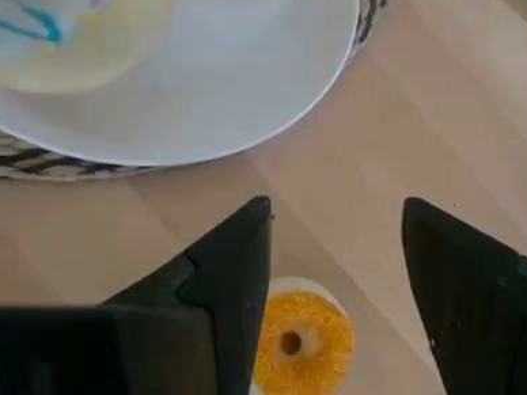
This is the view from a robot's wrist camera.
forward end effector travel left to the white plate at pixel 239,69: 111 millimeters
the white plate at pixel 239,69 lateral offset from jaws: left 40 millimeters
